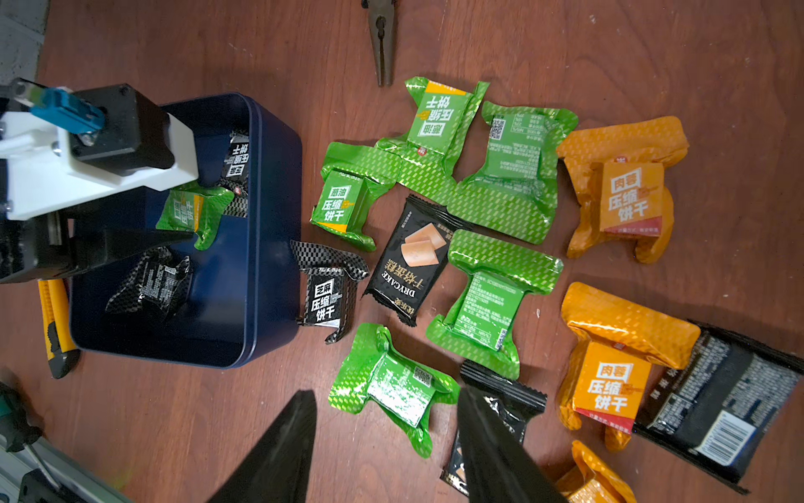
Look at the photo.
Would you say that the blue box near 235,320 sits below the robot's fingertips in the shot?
No.
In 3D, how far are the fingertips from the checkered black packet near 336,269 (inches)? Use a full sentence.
The distance separating the checkered black packet near 336,269 from the fingertips is 5 inches.
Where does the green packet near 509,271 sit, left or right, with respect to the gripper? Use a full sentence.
In the photo, the green packet near 509,271 is found to the right of the gripper.
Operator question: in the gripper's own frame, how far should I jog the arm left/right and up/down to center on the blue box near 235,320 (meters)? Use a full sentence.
The in-plane displacement from the gripper axis to the blue box near 235,320 amounts to 0.14 meters to the left and 0.08 meters down.
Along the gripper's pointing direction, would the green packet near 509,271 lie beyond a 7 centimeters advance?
Yes
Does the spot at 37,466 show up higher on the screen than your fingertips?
No.
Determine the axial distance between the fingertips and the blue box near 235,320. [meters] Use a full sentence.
Along the tool axis, the blue box near 235,320 sits beyond the tool tip by 0.14 meters.
